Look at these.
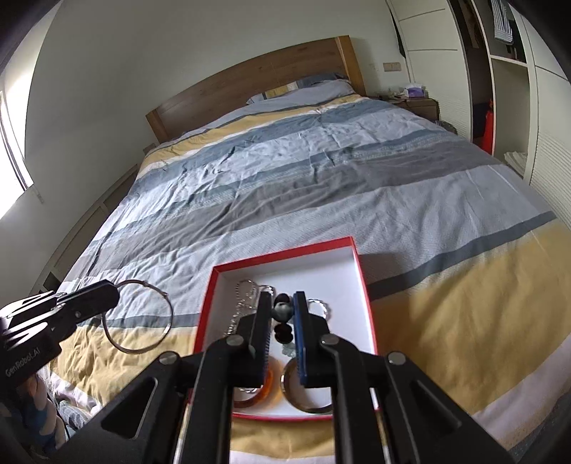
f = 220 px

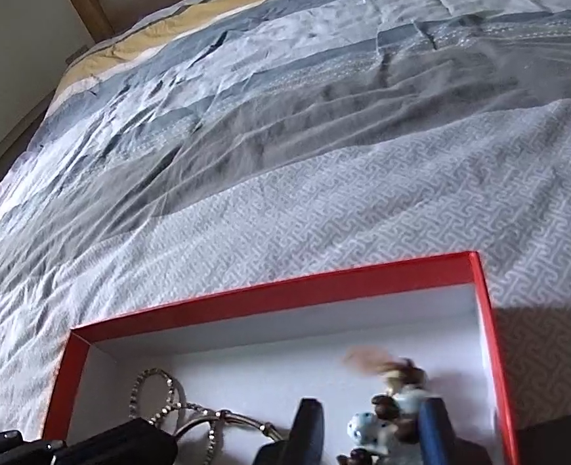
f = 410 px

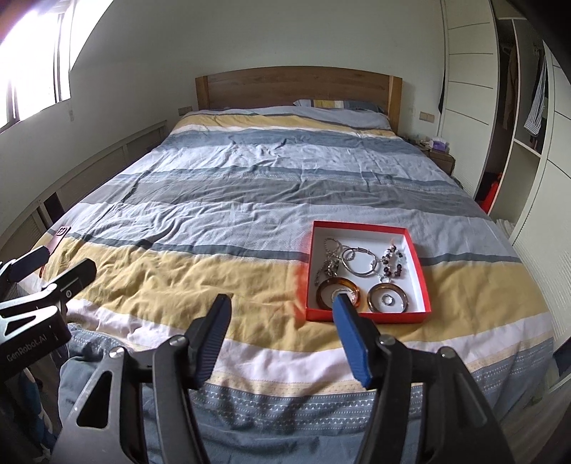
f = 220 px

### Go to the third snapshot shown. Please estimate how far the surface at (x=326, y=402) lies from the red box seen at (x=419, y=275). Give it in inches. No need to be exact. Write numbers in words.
ten inches

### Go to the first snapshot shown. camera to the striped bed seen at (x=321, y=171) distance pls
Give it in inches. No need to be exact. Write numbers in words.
twenty inches

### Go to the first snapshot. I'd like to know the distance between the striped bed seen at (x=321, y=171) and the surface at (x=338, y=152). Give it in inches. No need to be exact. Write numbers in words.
four inches

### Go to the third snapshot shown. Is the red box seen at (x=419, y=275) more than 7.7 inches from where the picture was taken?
yes

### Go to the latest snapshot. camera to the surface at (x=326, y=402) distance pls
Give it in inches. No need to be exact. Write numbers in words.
eight inches

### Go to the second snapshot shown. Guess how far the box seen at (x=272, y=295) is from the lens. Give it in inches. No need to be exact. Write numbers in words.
six inches

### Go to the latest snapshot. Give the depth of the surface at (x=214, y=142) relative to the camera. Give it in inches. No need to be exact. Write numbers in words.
forty-four inches

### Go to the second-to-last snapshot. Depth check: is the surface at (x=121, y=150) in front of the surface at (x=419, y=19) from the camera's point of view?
no

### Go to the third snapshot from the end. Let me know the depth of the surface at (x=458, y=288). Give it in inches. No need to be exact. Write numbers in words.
eight inches

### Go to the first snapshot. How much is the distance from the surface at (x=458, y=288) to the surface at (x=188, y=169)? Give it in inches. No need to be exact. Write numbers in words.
forty-five inches

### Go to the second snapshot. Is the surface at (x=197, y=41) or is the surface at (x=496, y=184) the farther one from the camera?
the surface at (x=197, y=41)

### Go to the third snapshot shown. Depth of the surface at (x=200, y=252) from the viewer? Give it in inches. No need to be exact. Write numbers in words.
seventeen inches

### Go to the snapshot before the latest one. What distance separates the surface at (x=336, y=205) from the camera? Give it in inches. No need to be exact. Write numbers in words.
nine inches

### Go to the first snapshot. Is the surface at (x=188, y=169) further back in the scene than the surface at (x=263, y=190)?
yes

